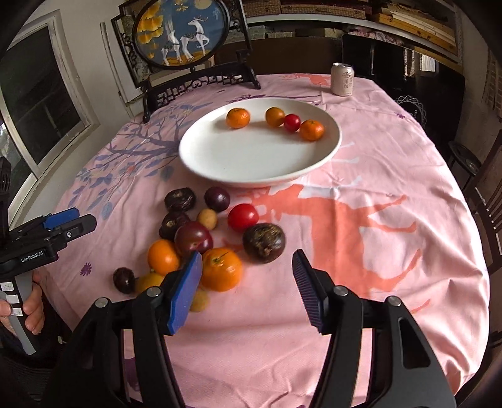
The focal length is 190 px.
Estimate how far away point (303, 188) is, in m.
0.230
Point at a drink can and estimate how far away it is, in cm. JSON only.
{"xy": [343, 79], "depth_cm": 37.9}
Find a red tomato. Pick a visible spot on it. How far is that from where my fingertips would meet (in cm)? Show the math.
Where the fingertips would meet: at (250, 258), depth ~ 12.9 cm
Red tomato: at (242, 217), depth ~ 19.4 cm
Ahead = object depth - fingertip depth = 19.4 - 12.9 = 6.5 cm
Right of the fingertips ~ -0.7 cm
Down from the fingertips ~ -2.4 cm
Total distance = sqrt(ahead**2 + right**2 + down**2) = sqrt(6.5**2 + (-0.7)**2 + (-2.4)**2) = 7.0 cm
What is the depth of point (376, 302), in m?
0.068
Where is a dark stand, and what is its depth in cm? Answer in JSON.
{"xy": [200, 78], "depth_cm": 52.5}
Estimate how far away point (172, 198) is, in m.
0.230
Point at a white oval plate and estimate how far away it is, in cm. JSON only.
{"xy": [251, 163], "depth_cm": 27.1}
